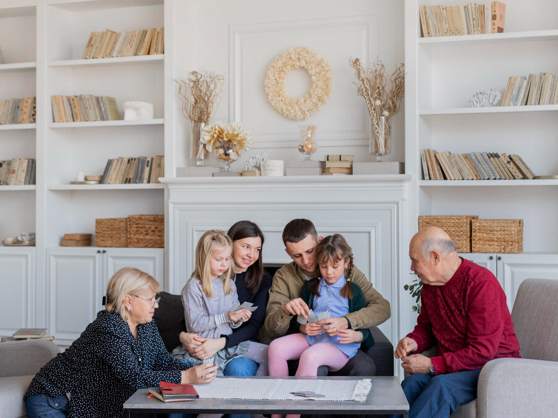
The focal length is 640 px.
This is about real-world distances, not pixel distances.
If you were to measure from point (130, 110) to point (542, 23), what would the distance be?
3.04 meters

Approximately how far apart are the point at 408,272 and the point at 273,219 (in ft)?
3.20

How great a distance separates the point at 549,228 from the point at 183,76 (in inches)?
112

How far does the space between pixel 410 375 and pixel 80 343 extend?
1.35 m

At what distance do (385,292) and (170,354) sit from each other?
1800 millimetres

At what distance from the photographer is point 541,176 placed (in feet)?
13.7

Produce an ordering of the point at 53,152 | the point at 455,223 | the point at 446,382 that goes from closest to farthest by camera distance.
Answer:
the point at 446,382, the point at 455,223, the point at 53,152

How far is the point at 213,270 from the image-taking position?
2.88 metres

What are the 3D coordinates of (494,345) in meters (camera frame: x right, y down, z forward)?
(0.83, 0.53, 2.47)

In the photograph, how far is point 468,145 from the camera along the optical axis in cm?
454

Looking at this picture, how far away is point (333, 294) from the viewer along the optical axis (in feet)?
9.65

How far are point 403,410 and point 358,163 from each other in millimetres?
2423

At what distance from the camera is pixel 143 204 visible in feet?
17.0

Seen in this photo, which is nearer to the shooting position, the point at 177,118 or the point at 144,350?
the point at 144,350

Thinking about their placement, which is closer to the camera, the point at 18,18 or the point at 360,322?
the point at 360,322

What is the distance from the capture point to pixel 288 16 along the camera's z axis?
472 centimetres

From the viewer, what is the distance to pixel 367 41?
4.57 m

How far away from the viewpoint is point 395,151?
455 centimetres

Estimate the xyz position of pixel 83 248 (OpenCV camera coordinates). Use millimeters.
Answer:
(-1520, 304, 4973)

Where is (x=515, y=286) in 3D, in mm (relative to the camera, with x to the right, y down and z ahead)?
(1525, 501, 4120)

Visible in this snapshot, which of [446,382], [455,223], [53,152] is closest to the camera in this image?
[446,382]

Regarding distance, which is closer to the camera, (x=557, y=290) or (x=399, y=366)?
(x=557, y=290)

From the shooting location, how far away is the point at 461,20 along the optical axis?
4253mm
